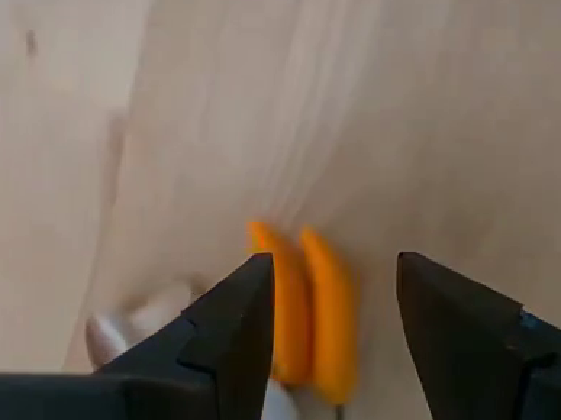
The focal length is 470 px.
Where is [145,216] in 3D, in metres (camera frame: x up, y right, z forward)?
(-0.002, -0.045, 0.158)

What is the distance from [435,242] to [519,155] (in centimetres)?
3.8

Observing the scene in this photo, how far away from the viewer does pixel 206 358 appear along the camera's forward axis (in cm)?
6.1

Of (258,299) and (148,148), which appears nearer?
(258,299)

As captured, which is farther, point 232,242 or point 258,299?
point 232,242

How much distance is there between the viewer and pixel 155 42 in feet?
0.497

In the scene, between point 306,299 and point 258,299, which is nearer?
point 258,299

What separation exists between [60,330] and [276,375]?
0.077 metres

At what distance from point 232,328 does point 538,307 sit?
123 mm

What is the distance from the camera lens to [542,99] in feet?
0.473

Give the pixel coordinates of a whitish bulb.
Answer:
(144, 325)

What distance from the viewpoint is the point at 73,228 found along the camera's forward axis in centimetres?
16.0

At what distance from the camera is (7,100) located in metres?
0.157

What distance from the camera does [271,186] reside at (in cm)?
15.3

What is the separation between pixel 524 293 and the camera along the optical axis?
5.94 inches

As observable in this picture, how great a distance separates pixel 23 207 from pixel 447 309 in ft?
0.467

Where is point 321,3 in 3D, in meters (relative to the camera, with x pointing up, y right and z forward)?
(0.065, 0.013, 0.146)

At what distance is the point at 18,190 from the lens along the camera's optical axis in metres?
0.160
